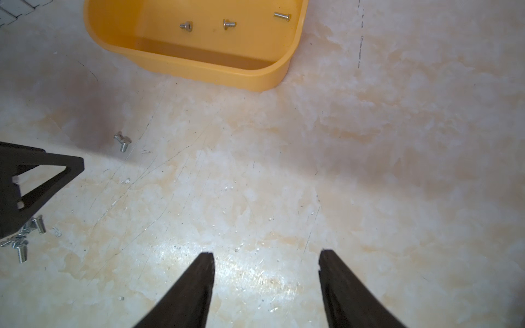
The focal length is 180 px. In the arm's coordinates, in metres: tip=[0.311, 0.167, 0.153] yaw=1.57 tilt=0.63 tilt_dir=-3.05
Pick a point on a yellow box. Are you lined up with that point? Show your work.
Yellow box: at (198, 68)
Spot straight below the gripper: (272, 223)
Error right in the picture ≈ -0.075 m
Error up in the picture ≈ 0.157 m
Picture right, in the arm's axes = (cos(yaw), sin(yaw)) = (cos(1.57), sin(1.57)) = (0.001, 1.000)
Picture up, in the arm's axes = (-sin(yaw), cos(yaw)) = (-1.000, 0.001)
Move = error right * picture right + error up * picture up = -0.075 * (0.001, 1.000) + 0.157 * (-1.000, 0.001) = (-0.157, -0.075) m
Goal = tip + move = (0.311, 0.167) + (-0.157, -0.075) = (0.154, 0.092) m
Distance to move = sqrt((-0.157)^2 + (-0.075)^2) = 0.174 m
Lined up (within 0.02 m)? 0.174 >= 0.02, so no
